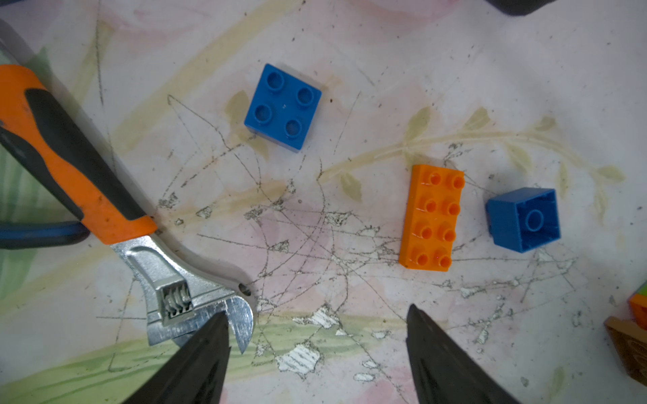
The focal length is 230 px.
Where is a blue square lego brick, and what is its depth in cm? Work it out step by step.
Position in the image: (279, 116)
Opposite edges: (270, 140), (294, 77)
Apparent size = √((294 − 270)² + (140 − 77)²) = 67 px
Actual size ≈ 3.3 cm
Depth = focal length × actual size ÷ apparent size = 230 × 3.3 ÷ 67 = 11.3 cm
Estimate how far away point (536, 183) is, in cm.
16.9
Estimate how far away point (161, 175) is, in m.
0.13
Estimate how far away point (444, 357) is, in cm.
6.9
